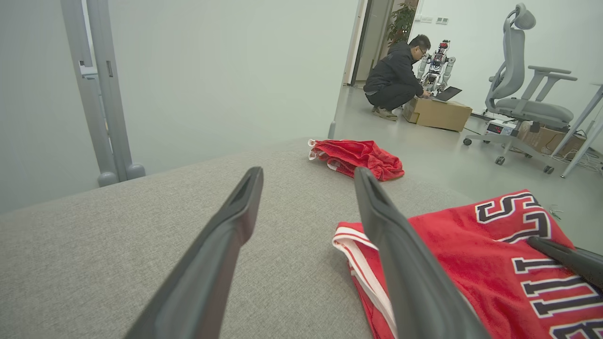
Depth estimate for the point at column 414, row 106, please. 2.91 m.
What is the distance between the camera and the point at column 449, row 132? Maybe 2.92 m.
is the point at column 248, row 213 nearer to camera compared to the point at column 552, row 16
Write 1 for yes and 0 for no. 1
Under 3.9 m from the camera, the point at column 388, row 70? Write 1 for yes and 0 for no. 1
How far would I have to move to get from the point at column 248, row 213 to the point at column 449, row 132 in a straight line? Straight line: 3.44 m.
